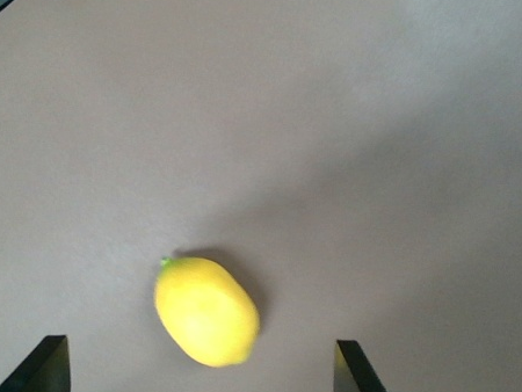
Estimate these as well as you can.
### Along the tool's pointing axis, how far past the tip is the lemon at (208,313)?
I'd say 14.4 cm.

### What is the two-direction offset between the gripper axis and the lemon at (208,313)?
It's 0.6 cm to the left and 3.5 cm down.

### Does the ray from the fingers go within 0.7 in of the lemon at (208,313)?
No.

